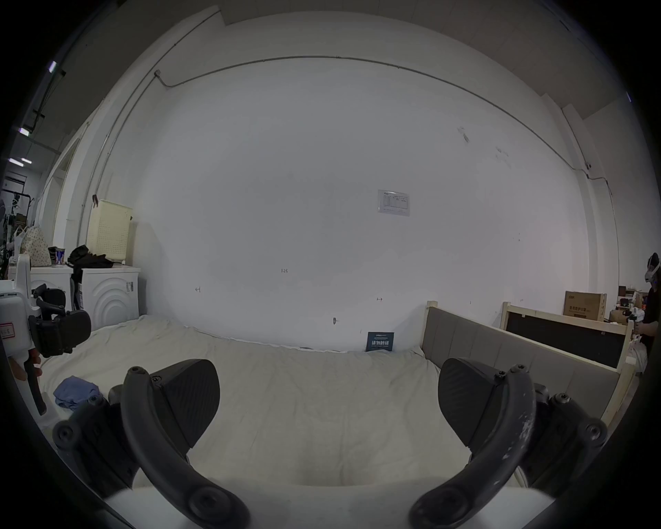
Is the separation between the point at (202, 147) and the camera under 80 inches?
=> yes
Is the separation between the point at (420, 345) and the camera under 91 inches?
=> yes
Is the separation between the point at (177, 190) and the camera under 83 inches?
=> yes
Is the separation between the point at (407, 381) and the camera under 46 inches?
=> yes
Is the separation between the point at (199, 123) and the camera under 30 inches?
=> no
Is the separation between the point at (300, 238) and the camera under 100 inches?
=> yes
